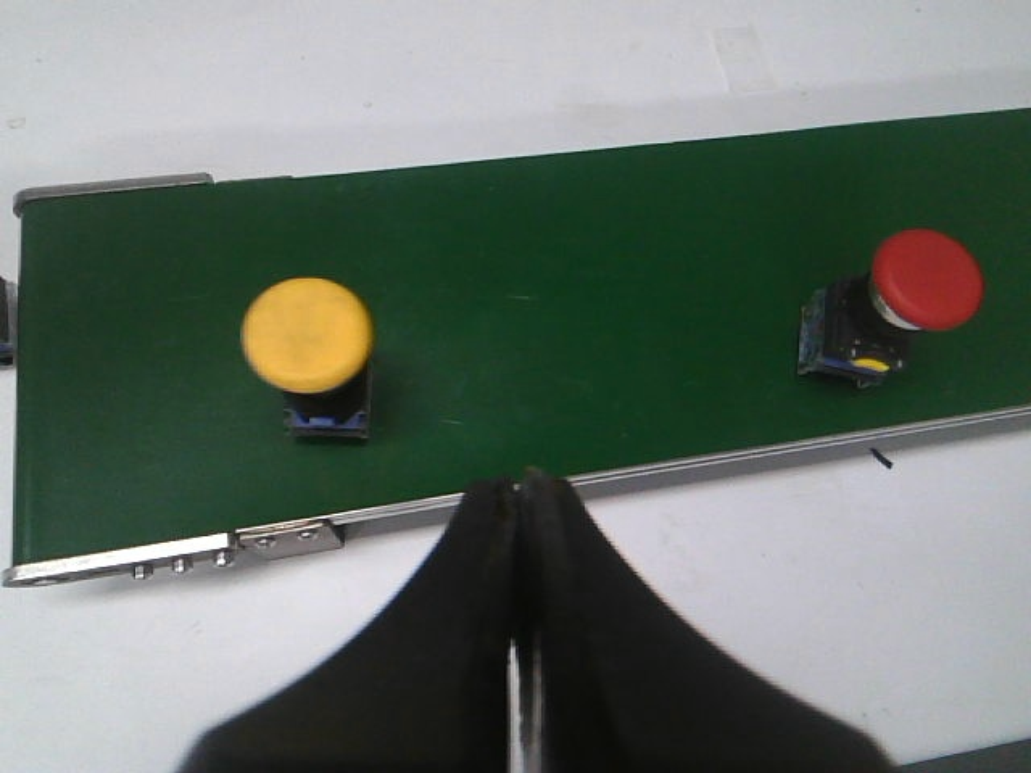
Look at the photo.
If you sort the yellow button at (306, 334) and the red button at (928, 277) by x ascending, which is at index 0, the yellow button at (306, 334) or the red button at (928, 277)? The yellow button
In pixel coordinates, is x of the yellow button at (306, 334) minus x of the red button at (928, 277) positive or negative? Negative
